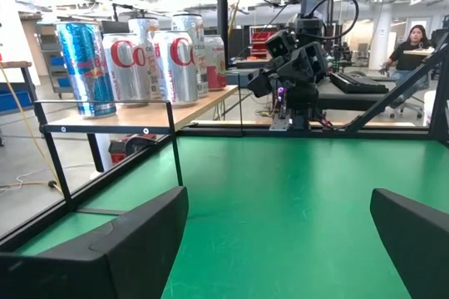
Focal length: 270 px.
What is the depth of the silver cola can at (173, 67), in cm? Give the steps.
True size ≈ 5.6 cm
Endpoints: (161, 70), (195, 64)
Size in pixels = √((195 − 161)² + (70 − 64)²) = 35 px
Depth = focal length × true size / size in pixels = 270 × 5.6 / 35 = 43.2 cm
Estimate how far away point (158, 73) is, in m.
0.445
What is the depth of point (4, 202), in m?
2.016
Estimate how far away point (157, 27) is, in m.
0.497
